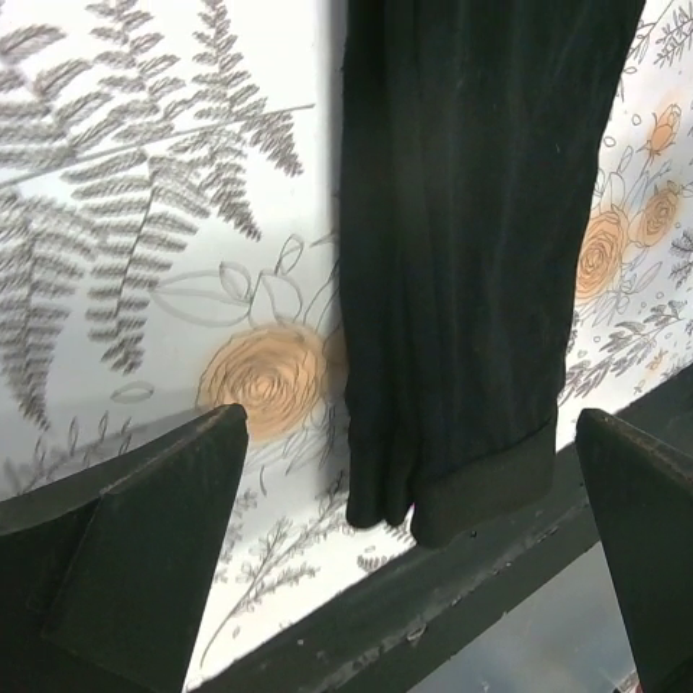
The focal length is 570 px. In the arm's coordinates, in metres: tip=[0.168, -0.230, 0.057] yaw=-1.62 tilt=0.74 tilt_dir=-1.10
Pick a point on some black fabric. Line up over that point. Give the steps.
Black fabric: at (477, 101)
Going straight down, the gripper lands at: (362, 381)
Gap right in the image: about 0.033 m
Gap up in the image: about 0.074 m
Image right, in the arm's axes = (cos(yaw), sin(yaw)) = (cos(-1.62), sin(-1.62)) = (-0.049, -0.999)
Image up, in the arm's axes = (-sin(yaw), cos(yaw)) = (0.999, -0.049)
Move = gap right * image right + gap up * image up = 0.033 * (-0.049, -0.999) + 0.074 * (0.999, -0.049) = (0.072, -0.037) m
Goal = tip + move = (0.168, -0.230) + (0.072, -0.037) = (0.240, -0.267) m
Length of the move = sqrt(0.072^2 + (-0.037)^2) = 0.081 m
Lined up to begin with (within 0.02 m)? 0.081 >= 0.02, so no
